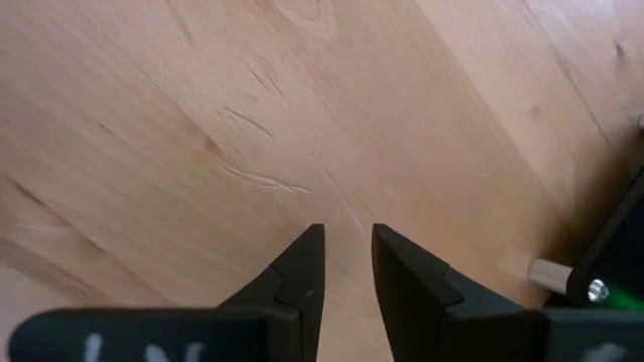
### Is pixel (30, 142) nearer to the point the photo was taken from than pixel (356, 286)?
yes

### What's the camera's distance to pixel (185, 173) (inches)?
4.2

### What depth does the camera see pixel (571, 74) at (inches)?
6.3

